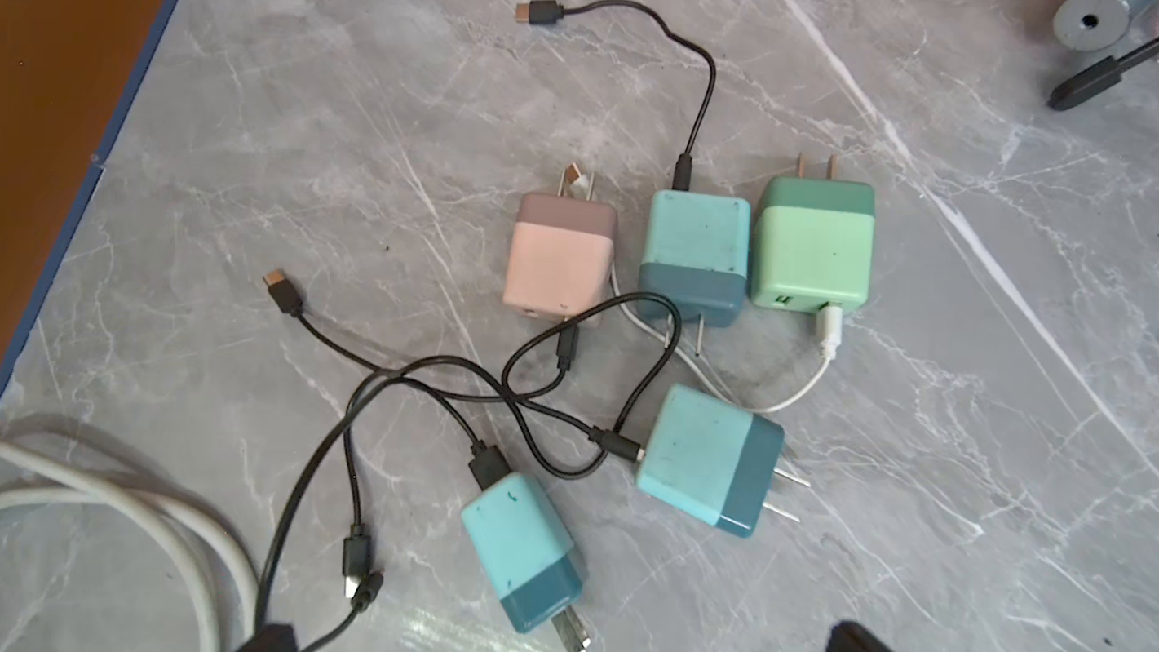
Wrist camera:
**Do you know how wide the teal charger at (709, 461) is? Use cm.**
For the teal charger at (709, 461), the width is 4.5 cm.

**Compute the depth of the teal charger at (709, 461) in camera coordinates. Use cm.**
The distance between the lens and the teal charger at (709, 461) is 19.8 cm.

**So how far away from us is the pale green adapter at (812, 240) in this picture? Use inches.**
The distance from the camera to the pale green adapter at (812, 240) is 8.4 in.

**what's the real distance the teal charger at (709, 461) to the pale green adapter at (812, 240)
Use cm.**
distance from the teal charger at (709, 461) to the pale green adapter at (812, 240) is roughly 9.0 cm

